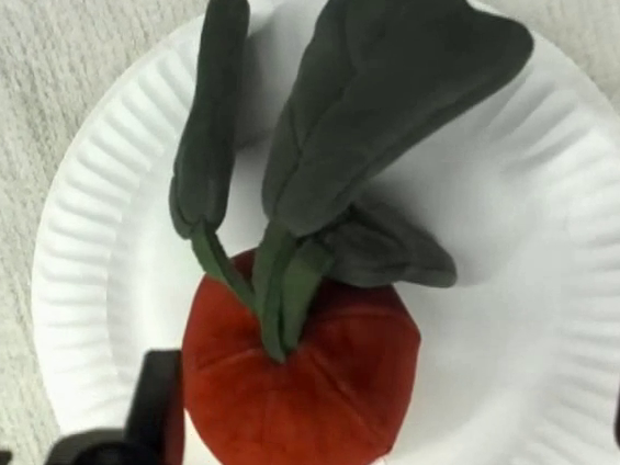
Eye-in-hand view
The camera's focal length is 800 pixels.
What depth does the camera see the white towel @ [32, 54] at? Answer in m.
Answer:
0.300 meters
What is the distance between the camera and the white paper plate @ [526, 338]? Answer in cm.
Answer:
27.9 centimeters
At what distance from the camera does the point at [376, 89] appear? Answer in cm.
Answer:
20.7 centimeters
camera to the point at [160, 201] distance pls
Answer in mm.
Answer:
293 millimeters
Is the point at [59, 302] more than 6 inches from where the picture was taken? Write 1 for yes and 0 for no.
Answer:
1
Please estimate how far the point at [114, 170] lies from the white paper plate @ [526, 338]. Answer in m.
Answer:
0.158 meters
